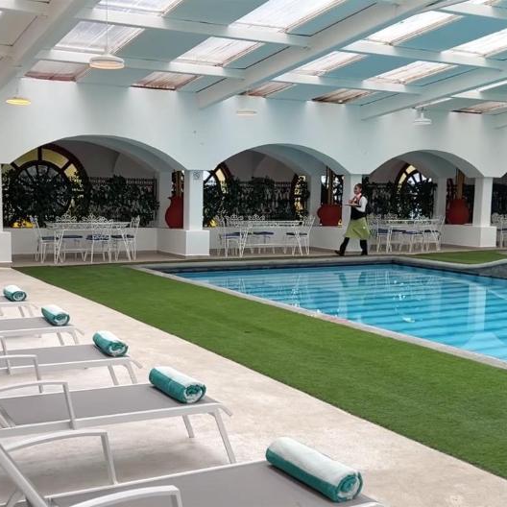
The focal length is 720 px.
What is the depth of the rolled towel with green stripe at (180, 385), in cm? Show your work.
Endpoints: (149, 371), (203, 398)
Physical size ≈ 31.6 cm
Apparent size = √((203 - 149)² + (398 - 371)²) = 60 px
Distance from the camera = focal length × physical size / apparent size = 720 × 31.6 / 60 = 379.2 cm
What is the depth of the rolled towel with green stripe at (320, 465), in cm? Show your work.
Endpoints: (266, 447), (360, 493)
Physical size ≈ 38.9 cm
Apparent size = √((360 - 266)² + (493 - 447)²) = 105 px
Distance from the camera = focal length × physical size / apparent size = 720 × 38.9 / 105 = 266.7 cm
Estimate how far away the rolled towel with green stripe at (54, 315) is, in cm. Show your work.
Endpoints: (41, 307), (69, 324)
Physical size ≈ 25.6 cm
Apparent size = √((69 - 41)² + (324 - 307)²) = 33 px
Distance from the camera = focal length × physical size / apparent size = 720 × 25.6 / 33 = 558.5 cm
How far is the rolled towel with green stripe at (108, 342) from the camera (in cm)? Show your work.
Endpoints: (94, 334), (126, 355)
Physical size ≈ 25.6 cm
Apparent size = √((126 - 94)² + (355 - 334)²) = 38 px
Distance from the camera = focal length × physical size / apparent size = 720 × 25.6 / 38 = 485.1 cm
